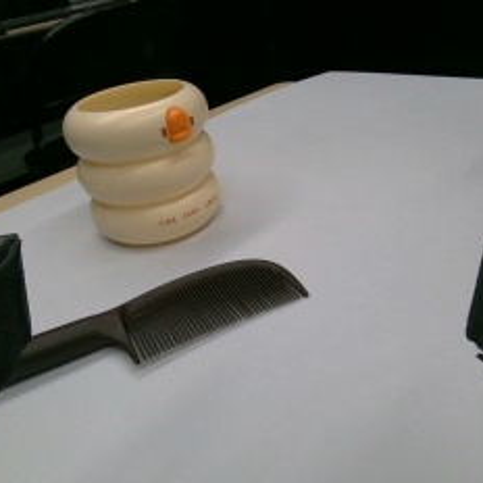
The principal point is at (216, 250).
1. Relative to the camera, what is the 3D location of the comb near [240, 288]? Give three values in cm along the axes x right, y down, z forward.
(1.4, 2.2, 26.5)
